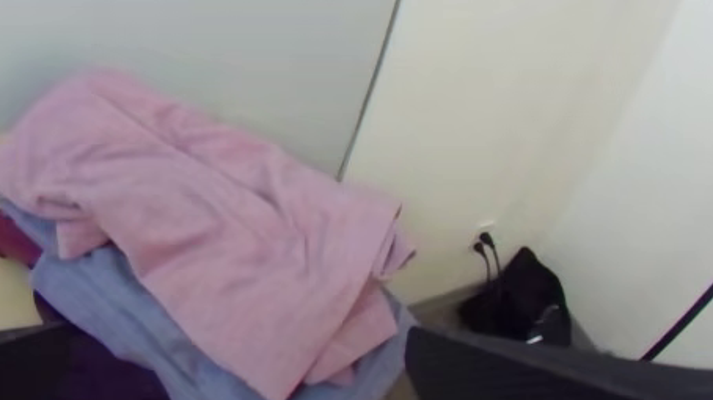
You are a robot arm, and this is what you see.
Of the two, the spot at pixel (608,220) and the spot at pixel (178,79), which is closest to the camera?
The spot at pixel (178,79).
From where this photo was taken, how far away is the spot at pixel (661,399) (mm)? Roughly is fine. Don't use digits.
Fifty-one millimetres.
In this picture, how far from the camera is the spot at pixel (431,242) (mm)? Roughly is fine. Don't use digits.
One thousand two hundred seventy-eight millimetres.
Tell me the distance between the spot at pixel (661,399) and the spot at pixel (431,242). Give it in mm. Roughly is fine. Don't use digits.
One thousand two hundred thirty-seven millimetres.
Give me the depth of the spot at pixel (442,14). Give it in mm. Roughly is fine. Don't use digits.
Seven hundred ninety-two millimetres.
